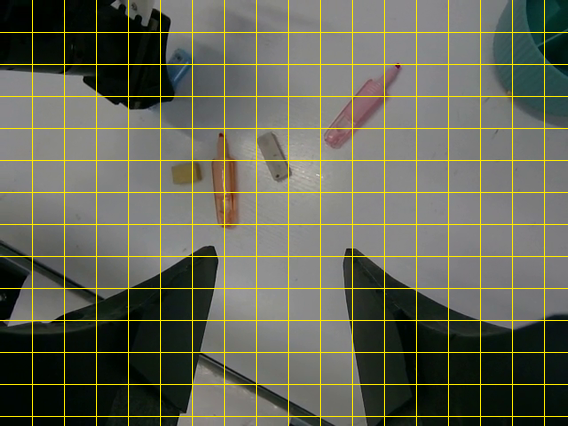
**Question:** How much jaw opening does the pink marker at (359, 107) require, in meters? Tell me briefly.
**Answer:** Roughly 0.028 metres.

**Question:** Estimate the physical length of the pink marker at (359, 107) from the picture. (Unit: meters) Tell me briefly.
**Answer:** Probably 0.117 metres.

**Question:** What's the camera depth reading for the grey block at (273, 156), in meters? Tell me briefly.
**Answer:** 0.403 metres.

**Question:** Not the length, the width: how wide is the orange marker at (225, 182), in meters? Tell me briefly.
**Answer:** 0.027 metres

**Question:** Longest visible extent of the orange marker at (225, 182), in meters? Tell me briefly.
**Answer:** Roughly 0.114 metres.

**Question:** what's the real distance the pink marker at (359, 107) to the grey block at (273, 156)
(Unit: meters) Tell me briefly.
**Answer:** The distance is about 0.110 metres.

